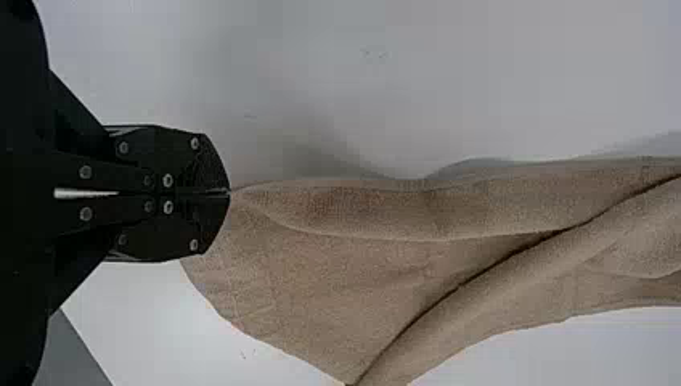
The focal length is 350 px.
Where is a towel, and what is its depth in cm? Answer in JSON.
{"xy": [371, 272], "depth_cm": 29.8}
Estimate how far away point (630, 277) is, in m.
0.320
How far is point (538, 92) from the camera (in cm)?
30.2
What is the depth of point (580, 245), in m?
0.284
